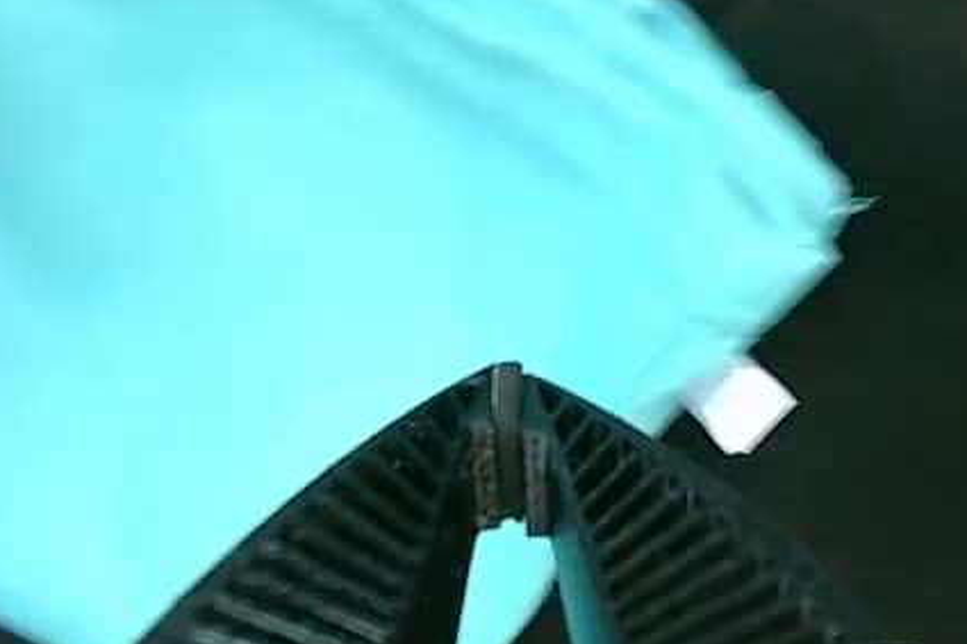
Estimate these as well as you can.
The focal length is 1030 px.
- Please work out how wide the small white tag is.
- 1.7 cm
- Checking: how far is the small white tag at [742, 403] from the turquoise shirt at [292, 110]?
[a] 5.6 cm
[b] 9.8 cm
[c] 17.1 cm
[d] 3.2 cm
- b
